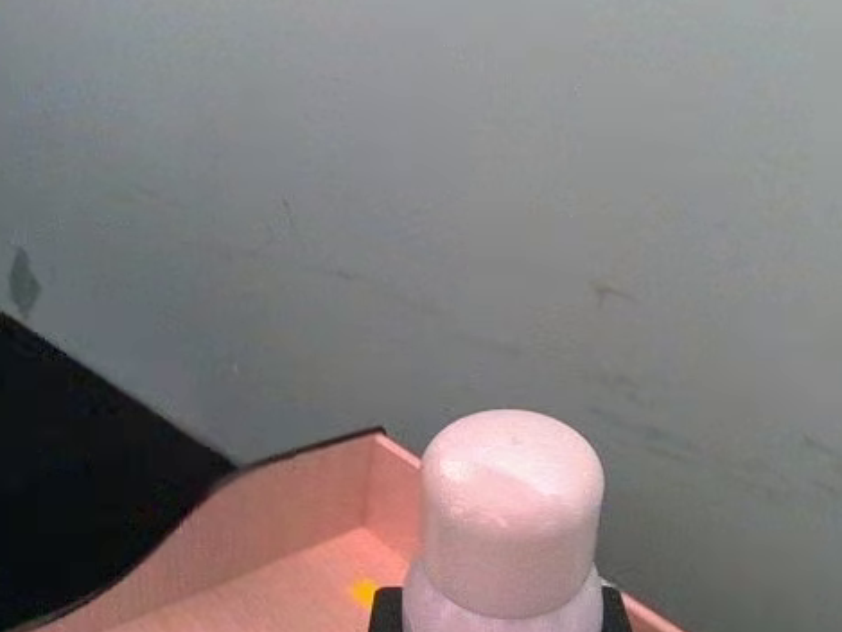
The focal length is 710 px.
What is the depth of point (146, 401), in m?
0.622
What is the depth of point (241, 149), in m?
0.463
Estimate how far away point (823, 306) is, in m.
0.279
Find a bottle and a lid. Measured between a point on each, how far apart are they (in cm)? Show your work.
Bottle: at (501, 586), depth ≈ 12.4 cm
Lid: at (510, 478), depth ≈ 12.1 cm
Offset across the image ≈ 1.9 cm
Depth offset = 12.4 − 12.1 = 0.3 cm
Distance = √(offset across the image² + depth offset²) = √(1.9² + 0.3²) = 1.9 cm
